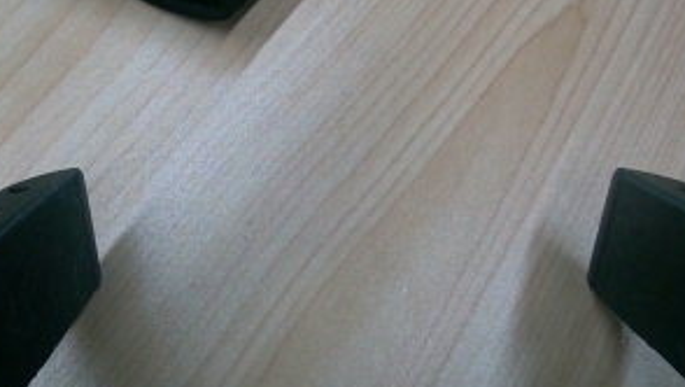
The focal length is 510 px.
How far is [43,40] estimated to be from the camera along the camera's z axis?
0.112 metres

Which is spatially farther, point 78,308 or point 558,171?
point 558,171

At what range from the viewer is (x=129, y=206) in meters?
0.098

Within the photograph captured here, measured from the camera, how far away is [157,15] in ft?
0.383

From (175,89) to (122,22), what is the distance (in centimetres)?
2.4

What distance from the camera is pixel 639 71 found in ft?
0.393

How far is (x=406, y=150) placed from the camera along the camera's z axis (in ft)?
0.351

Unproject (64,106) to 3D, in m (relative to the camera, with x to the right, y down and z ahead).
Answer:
(-0.060, -0.019, 0.106)

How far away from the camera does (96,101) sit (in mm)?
107

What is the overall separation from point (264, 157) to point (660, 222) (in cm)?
6.9

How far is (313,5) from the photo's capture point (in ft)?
0.396

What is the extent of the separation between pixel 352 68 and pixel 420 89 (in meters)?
0.016

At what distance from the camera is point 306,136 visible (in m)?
0.107

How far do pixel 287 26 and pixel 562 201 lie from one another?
71mm

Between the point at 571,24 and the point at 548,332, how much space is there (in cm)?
7.4

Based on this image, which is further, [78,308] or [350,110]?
[350,110]

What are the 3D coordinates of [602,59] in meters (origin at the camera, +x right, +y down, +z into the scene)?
(0.060, -0.031, 0.120)

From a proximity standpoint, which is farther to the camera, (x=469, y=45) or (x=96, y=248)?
(x=469, y=45)

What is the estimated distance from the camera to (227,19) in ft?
0.385

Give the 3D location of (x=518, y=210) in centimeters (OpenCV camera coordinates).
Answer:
(3.5, 0.4, 10.4)

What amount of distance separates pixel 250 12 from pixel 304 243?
58mm
